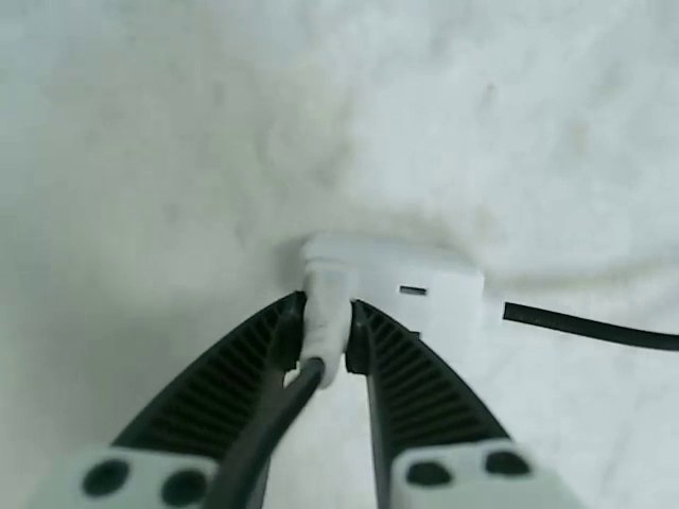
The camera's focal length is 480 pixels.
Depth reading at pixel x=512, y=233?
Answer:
4.8 inches.
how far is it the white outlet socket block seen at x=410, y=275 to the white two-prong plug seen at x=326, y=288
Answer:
0.9 inches.
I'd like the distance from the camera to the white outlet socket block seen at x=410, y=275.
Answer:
5.0 inches.
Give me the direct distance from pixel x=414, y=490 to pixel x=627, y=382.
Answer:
3.5 inches.
